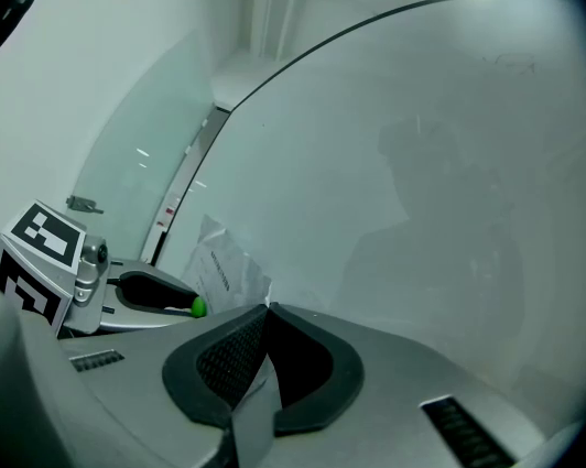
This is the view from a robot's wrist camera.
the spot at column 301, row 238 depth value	117 millimetres
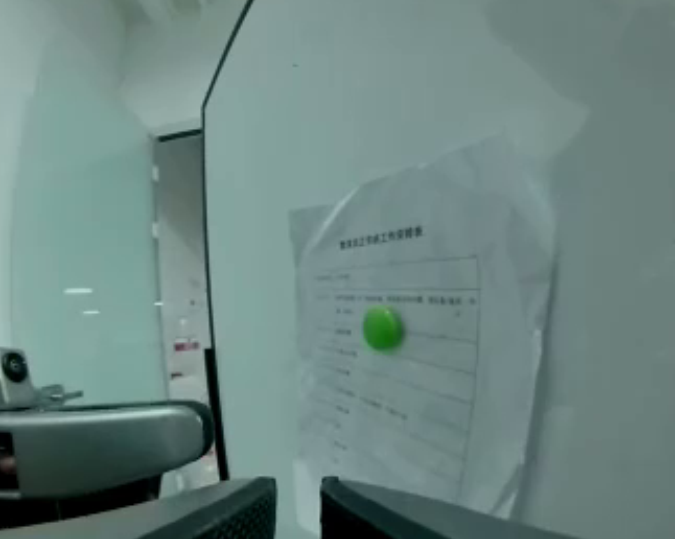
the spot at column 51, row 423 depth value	68 millimetres
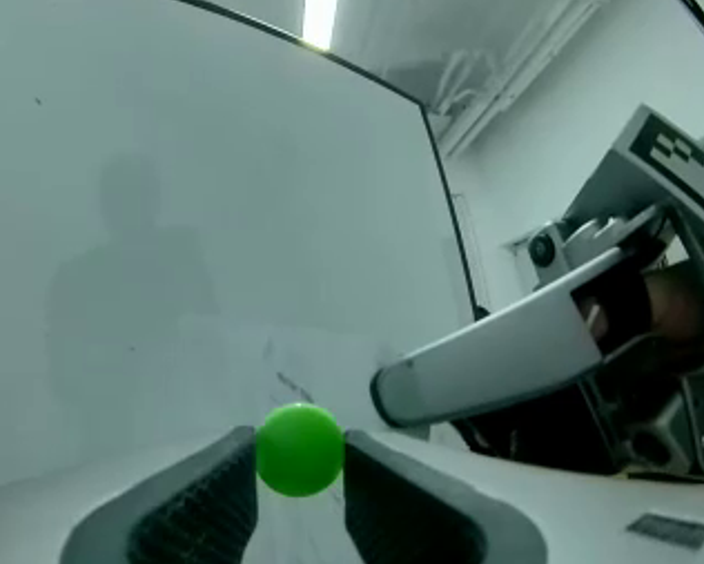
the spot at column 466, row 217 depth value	3438 millimetres
